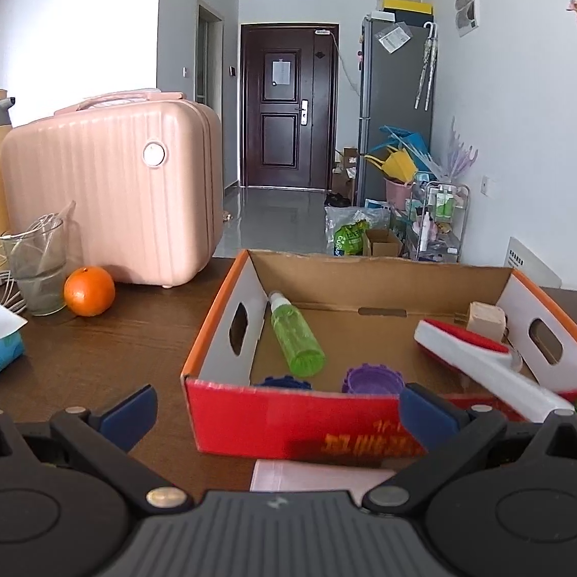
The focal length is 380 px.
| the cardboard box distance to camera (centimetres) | 22 |
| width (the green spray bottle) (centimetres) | 3 |
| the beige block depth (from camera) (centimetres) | 36 |
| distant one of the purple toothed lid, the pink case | pink case |
